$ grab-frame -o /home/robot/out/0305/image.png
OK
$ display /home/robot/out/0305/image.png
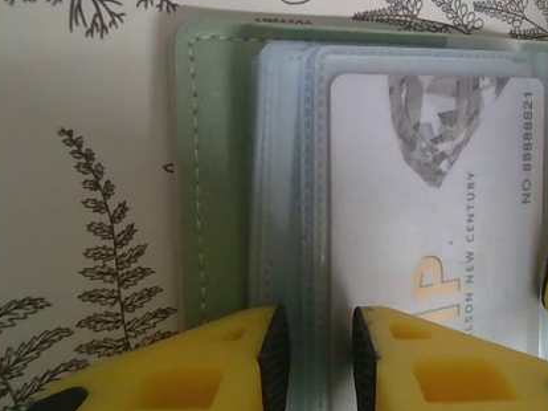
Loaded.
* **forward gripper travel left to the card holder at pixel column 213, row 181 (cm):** 1
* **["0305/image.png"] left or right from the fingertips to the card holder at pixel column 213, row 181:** left
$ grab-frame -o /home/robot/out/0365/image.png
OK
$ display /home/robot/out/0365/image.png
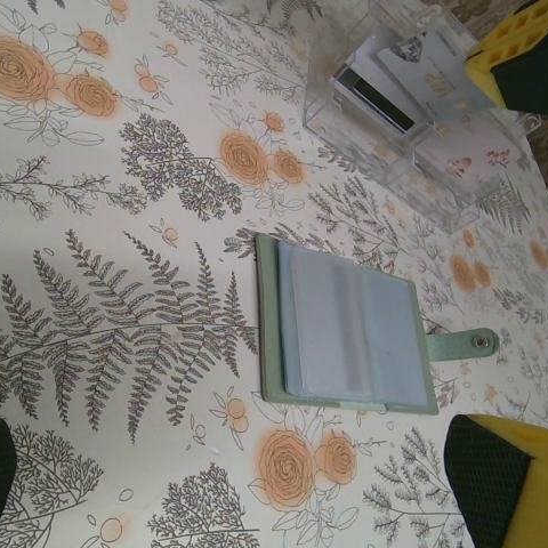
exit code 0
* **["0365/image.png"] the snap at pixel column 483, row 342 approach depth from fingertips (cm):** 21
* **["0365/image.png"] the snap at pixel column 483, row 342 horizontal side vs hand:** right
